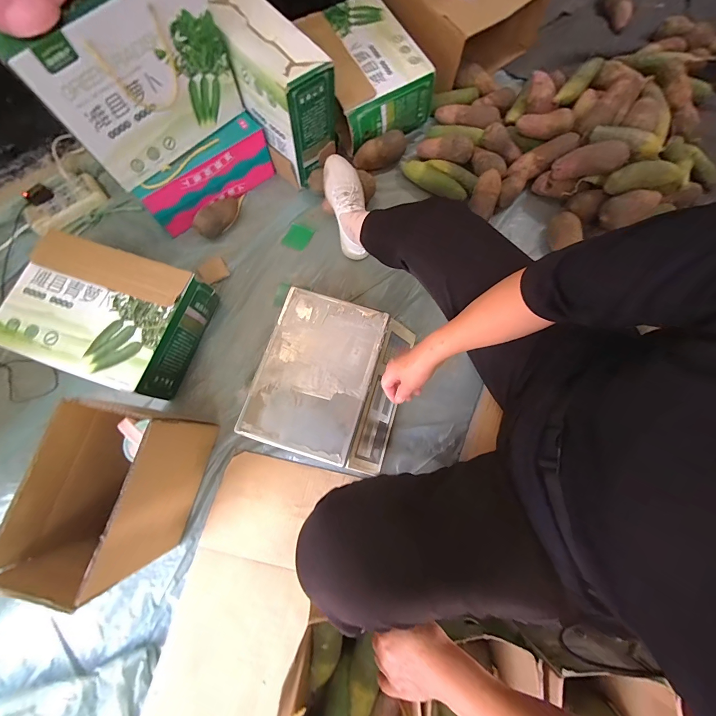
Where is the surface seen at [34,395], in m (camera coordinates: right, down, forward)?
(-0.753, 0.088, 0.753)

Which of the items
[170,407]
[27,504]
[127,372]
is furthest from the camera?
[170,407]

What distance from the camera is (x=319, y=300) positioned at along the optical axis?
70.6cm

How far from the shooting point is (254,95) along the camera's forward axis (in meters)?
0.746

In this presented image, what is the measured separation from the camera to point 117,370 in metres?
0.636

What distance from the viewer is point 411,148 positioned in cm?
98.0

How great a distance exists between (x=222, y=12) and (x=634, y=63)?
1.159 m

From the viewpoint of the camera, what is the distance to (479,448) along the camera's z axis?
20.26 inches

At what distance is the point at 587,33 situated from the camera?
1094mm

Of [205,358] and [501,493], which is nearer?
[501,493]

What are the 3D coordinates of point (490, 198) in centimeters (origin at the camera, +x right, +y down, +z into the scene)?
(34.8, -41.8, 85.0)

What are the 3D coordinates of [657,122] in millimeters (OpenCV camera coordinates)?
(747, -587, 810)

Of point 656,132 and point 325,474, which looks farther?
point 656,132

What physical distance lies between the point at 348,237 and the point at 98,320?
57.1 cm

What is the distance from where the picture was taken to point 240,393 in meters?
0.691

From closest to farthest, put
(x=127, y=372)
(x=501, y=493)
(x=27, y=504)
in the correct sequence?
1. (x=501, y=493)
2. (x=27, y=504)
3. (x=127, y=372)

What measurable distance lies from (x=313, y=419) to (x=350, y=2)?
3.788ft

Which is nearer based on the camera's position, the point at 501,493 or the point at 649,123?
the point at 501,493

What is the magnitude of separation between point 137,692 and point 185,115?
3.858 ft

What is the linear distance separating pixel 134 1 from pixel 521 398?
34.92 inches

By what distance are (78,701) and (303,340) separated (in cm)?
77.5

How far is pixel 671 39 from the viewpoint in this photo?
101.6cm

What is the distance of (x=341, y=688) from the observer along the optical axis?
54.8 centimetres
